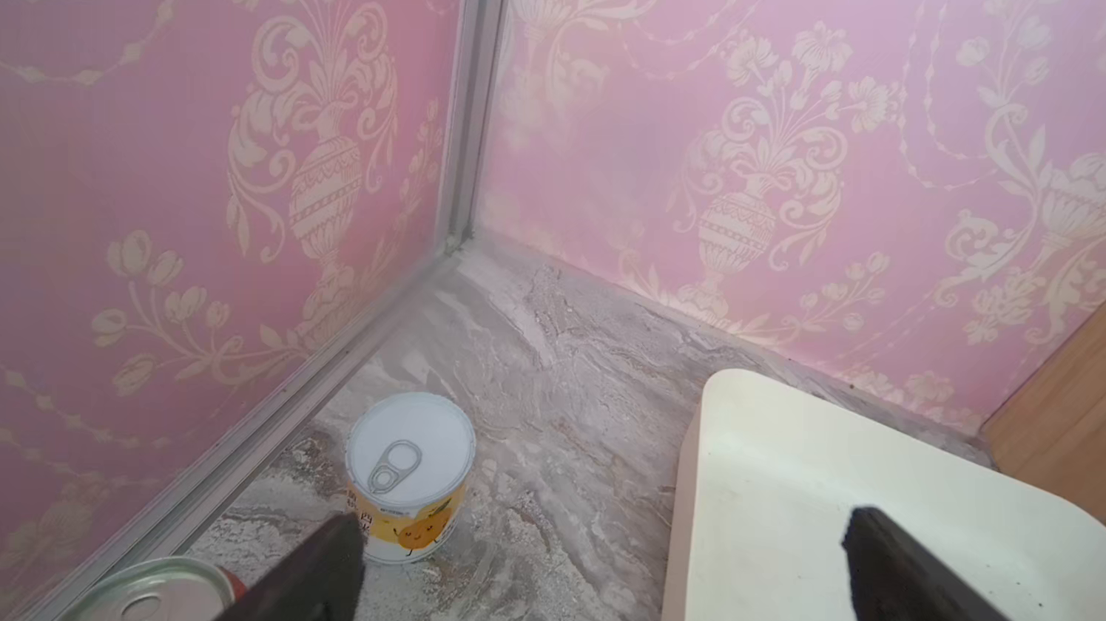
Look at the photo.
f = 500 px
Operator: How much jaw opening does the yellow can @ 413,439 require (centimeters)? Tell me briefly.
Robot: For the yellow can @ 413,439, the width is 6.5 cm.
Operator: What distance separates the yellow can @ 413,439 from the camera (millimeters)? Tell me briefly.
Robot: The estimated depth of the yellow can @ 413,439 from the camera is 310 mm.
